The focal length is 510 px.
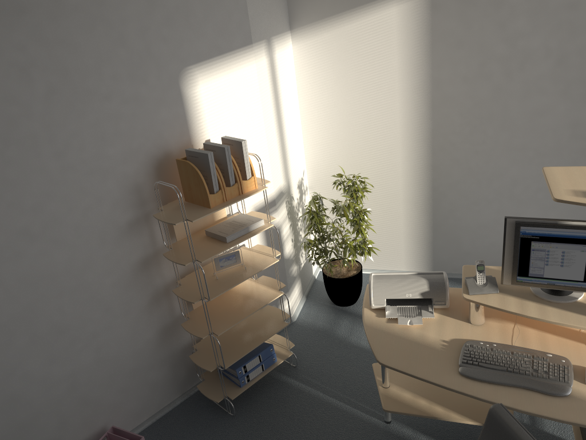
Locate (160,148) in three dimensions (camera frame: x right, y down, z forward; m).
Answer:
(-0.77, -0.41, 2.93)

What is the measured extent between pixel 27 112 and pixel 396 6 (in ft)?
8.42

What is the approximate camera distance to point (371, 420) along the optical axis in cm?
308

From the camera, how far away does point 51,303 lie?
105 inches

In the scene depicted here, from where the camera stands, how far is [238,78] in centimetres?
323

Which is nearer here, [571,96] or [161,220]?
[161,220]

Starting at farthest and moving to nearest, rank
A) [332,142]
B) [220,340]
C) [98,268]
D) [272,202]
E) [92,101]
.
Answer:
[332,142], [272,202], [220,340], [98,268], [92,101]

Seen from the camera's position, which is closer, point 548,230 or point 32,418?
point 548,230

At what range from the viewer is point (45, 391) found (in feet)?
9.00

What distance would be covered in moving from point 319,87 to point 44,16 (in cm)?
219

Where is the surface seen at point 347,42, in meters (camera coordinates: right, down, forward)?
(0.41, -1.34, 3.85)

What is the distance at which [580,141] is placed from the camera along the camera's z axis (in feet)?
12.0

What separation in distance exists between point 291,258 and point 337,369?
966 mm

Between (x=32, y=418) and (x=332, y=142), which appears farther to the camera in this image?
(x=332, y=142)

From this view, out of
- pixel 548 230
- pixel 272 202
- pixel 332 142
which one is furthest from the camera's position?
pixel 332 142

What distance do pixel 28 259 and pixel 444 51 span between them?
302 cm

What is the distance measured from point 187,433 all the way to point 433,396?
59.8 inches

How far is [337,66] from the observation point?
3.94 metres

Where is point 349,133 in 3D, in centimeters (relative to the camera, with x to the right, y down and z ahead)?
(47, -70, 415)

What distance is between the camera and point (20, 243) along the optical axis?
2.49 m

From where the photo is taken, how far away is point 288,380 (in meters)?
3.49

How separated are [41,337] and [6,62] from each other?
1.38m

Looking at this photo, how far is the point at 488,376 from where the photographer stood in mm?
2281
